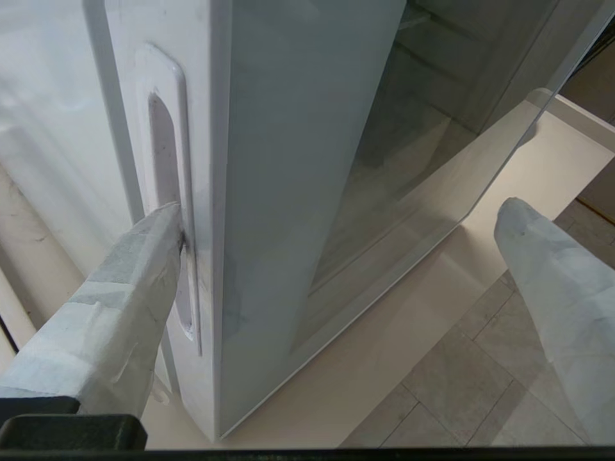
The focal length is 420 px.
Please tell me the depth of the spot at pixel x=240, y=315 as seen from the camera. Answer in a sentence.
The spot at pixel x=240, y=315 sits about 0.19 metres away.
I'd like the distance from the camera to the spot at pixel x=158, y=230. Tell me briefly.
Looks like 0.14 metres.
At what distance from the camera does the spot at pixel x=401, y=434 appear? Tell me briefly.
Looks like 1.23 metres.
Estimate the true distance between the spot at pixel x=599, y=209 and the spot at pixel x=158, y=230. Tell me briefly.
Somewhere around 2.33 metres.
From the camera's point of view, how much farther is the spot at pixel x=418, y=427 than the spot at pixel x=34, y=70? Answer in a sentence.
It's 1.07 metres farther away.
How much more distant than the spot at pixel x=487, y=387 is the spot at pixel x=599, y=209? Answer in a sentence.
I'd say 0.60 metres.
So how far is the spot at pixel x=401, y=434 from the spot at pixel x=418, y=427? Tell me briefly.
About 0.06 metres, straight-line.
